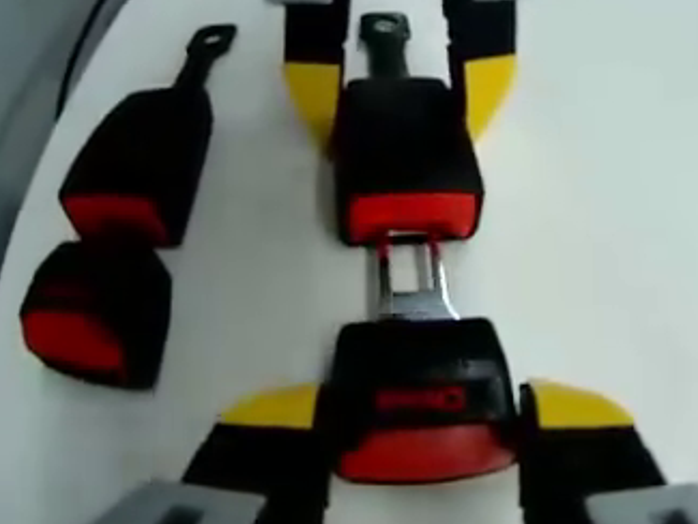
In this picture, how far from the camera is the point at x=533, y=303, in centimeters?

15.3 cm

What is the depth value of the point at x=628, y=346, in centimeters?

14.1 cm

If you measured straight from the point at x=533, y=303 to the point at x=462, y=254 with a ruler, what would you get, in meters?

0.032 m

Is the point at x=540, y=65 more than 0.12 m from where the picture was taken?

Yes

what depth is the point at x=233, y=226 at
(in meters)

0.176 m

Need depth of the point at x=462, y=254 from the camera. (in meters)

0.165 m

